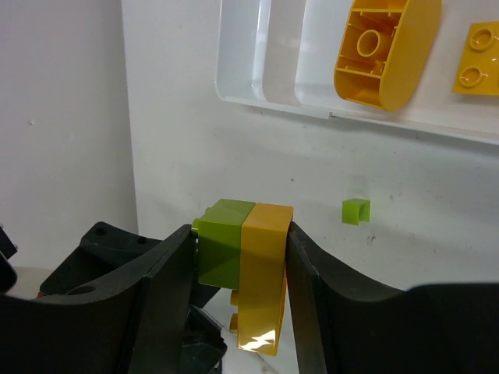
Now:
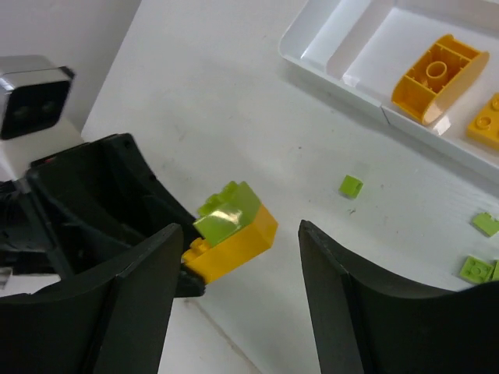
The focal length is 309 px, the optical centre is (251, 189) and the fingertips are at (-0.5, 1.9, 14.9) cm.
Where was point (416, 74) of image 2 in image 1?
[349, 60]
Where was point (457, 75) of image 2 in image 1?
[395, 39]
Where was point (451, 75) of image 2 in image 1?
[389, 41]
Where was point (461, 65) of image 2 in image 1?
[394, 22]
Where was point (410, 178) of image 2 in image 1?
[419, 176]
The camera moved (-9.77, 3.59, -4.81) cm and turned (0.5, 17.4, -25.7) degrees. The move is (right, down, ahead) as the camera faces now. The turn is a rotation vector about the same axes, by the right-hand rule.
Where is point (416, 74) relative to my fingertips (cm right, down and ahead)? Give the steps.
Match in image 1: (349, 60)
Lens distortion: small
Corrected for the turn = (349, 60) rotated by (-0.5, -17.4, 25.7) degrees = (296, 103)
Shift in x = 296 - 416 = -120 px
Pixels from centre = 296 - 251 = 45 px
Depth = (focal length * move right - pixels from centre * move ahead) / shift = (309 * (-9.77) - 45 * (-4.81)) / (-120) = (-3018.93 - (-216.45)) / (-120) = -2802.48 / (-120) = 23.4 cm
Right of the camera: about 12.8 cm
Down from the camera: about -8.8 cm
From the fingertips = (right, down, depth) - fingertips = (12.8, -8.8, 23.4) - (-0.5, 1.9, 14.9) = (13.3, -10.7, 8.5) cm
Between the fingers? no
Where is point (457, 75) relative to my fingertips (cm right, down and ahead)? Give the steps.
Match in image 1: (395, 39)
Lens distortion: small
Corrected for the turn = (395, 39) rotated by (-0.5, -17.4, 25.7) degrees = (338, 108)
Shift in x = 338 - 457 = -119 px
Pixels from centre = 338 - 251 = 87 px
Depth = (focal length * move right - pixels from centre * move ahead) / shift = (309 * (-9.77) - 87 * (-4.81)) / (-119) = (-3018.93 - (-418.47)) / (-119) = -2600.46 / (-119) = 21.9 cm
Right of the camera: about 14.9 cm
Down from the camera: about -8.1 cm
From the fingertips = (right, down, depth) - fingertips = (14.9, -8.1, 21.9) - (-0.5, 1.9, 14.9) = (15.4, -10.0, 7.0) cm
Between the fingers? no
